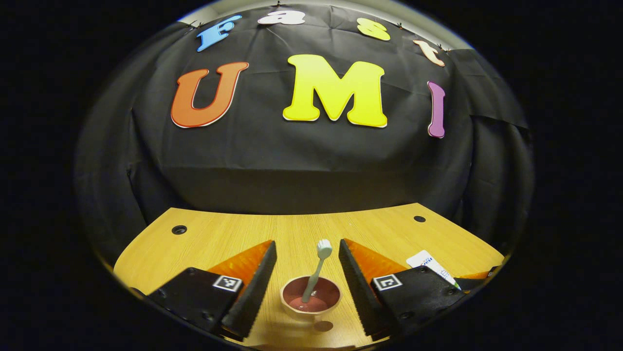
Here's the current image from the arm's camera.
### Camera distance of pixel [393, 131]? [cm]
45.4 cm.

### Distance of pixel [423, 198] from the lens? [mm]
556 mm.

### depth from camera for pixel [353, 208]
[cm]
53.0 cm.

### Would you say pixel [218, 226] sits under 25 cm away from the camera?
Nope.

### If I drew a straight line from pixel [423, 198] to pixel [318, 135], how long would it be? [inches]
21.6 in.

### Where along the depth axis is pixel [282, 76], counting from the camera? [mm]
390 mm.

